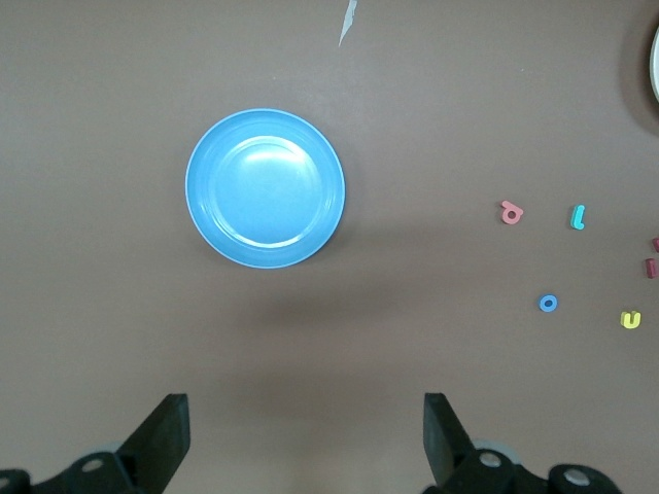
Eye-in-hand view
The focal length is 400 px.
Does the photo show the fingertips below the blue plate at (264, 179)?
Yes.
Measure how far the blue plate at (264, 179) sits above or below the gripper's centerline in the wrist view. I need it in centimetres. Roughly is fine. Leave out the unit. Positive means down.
-12
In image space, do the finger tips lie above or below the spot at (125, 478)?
Above.
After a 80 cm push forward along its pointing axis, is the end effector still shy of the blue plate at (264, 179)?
No.
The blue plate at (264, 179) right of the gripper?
No.
